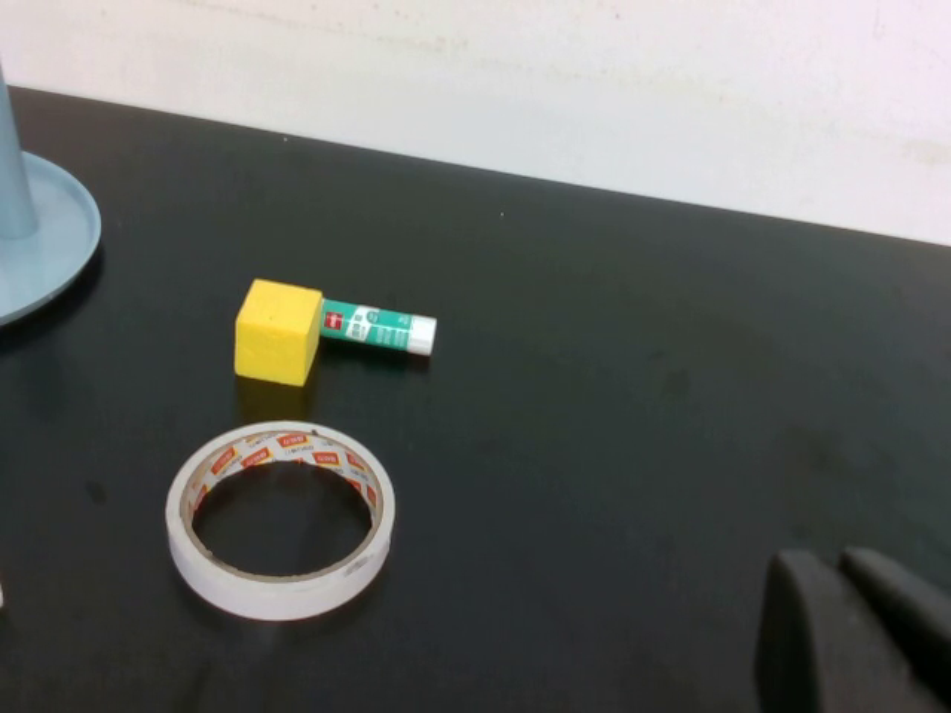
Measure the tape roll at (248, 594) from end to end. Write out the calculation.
True size ≈ 9.0 cm
Edges: (167, 521), (394, 521)
Apparent size = 394 - 167 = 227 px
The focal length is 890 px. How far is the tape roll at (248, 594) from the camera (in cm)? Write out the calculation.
Distance = focal length * true size / apparent size = 890 * 9.0 / 227 = 35.3 cm
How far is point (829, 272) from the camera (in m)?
0.622
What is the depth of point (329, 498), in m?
0.401
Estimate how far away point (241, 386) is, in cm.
44.5
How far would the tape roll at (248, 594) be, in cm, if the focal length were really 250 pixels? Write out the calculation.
Distance = focal length * true size / apparent size = 250 * 9.0 / 227 = 9.9 cm
